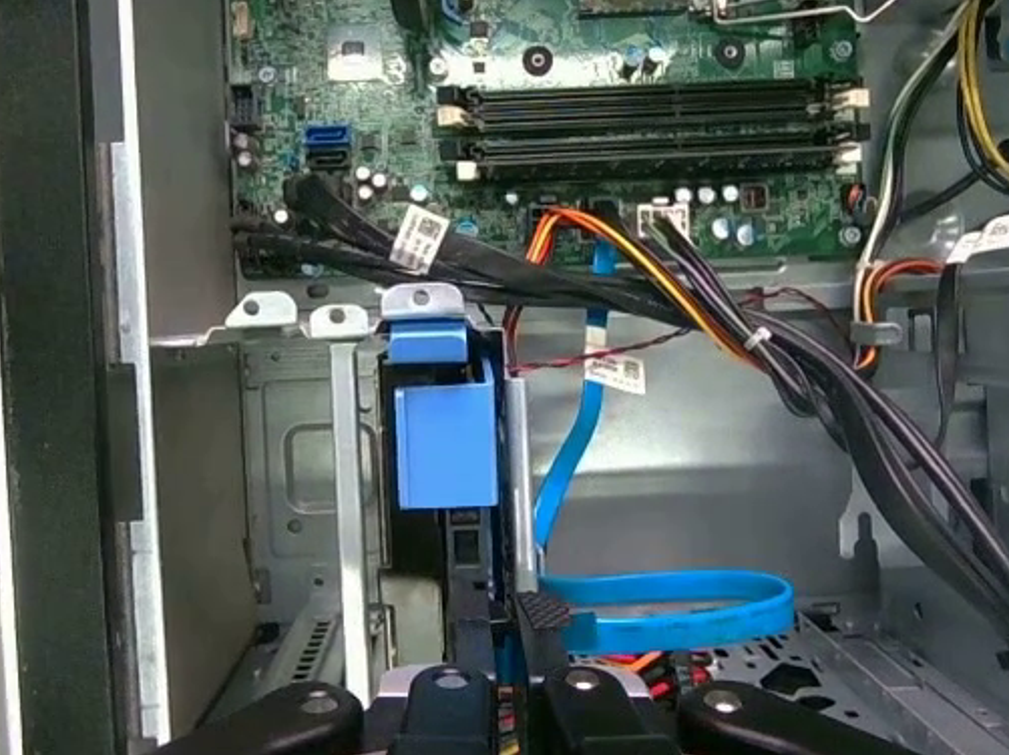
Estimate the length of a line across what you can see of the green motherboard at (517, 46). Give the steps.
True size ≈ 24.4 cm
Edges: (232, 46), (857, 46)
Size in the image = 857 − 232 = 625 px
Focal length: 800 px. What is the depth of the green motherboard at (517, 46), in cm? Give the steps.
Depth = focal length × true size / size in the image = 800 × 24.4 / 625 = 31.2 cm
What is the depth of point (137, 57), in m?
0.166
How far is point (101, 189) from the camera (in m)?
0.159
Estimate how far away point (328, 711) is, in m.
0.106
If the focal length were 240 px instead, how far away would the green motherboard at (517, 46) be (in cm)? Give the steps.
Depth = focal length × true size / size in the image = 240 × 24.4 / 625 = 9.4 cm
